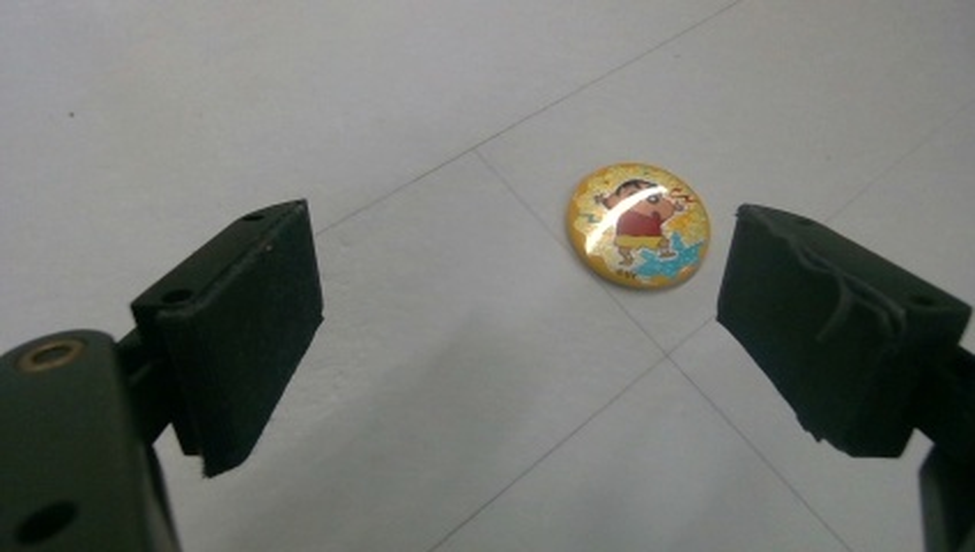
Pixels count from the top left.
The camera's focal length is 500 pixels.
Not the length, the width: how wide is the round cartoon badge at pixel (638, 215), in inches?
roughly 1.7 inches
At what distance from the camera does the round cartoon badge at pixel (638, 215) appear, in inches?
roughly 6.1 inches
